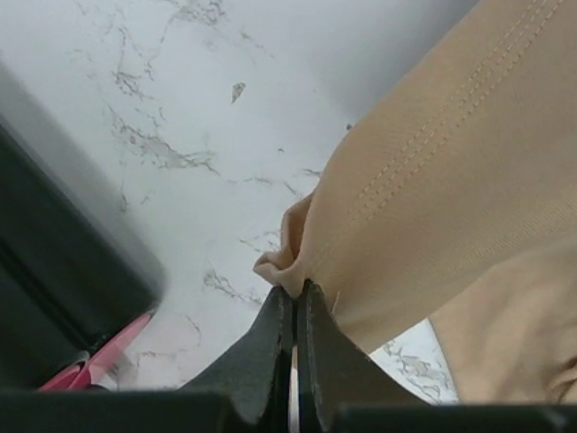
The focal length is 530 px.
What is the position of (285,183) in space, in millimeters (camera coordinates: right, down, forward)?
(-1, -17, 278)

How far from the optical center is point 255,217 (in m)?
0.292

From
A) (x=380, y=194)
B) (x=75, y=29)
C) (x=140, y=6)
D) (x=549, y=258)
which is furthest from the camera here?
(x=75, y=29)

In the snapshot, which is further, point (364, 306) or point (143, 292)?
point (143, 292)

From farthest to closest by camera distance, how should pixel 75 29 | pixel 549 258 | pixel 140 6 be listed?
pixel 75 29, pixel 140 6, pixel 549 258

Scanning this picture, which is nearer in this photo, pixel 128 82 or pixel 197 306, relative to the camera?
pixel 128 82

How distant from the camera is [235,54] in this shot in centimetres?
26.8

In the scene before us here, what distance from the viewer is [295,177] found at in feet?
0.898

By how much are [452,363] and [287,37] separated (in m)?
0.179

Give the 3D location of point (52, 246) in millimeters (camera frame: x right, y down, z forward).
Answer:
(-134, 17, 303)

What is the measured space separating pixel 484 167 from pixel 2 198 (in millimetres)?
262

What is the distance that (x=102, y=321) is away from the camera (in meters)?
0.293

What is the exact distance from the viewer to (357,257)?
16.0cm

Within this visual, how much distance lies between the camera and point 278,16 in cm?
25.2

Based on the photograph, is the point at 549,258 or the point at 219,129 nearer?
the point at 549,258

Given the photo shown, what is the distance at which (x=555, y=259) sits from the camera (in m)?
0.222

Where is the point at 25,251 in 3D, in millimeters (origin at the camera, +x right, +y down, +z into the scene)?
(-143, 19, 291)

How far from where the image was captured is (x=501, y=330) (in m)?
0.246

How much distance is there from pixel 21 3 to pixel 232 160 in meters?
0.163

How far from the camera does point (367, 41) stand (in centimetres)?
23.8

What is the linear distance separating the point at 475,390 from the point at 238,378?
214 mm

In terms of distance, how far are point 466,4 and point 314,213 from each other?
0.408 feet

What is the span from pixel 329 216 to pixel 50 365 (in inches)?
7.09
